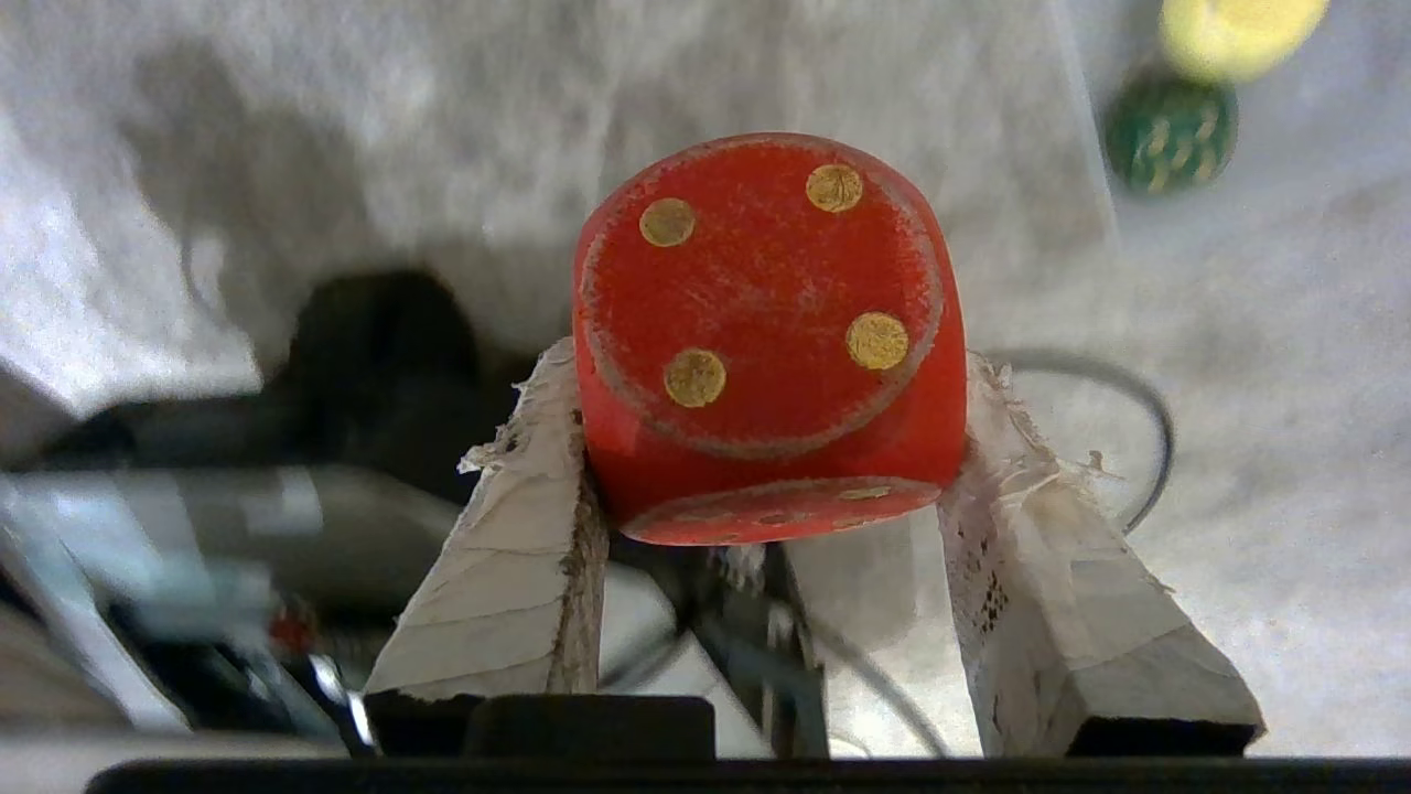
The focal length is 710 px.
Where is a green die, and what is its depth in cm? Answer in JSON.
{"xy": [1169, 136], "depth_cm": 35.7}
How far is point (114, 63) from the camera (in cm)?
47.3
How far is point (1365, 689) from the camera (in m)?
0.690
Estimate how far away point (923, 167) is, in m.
0.436
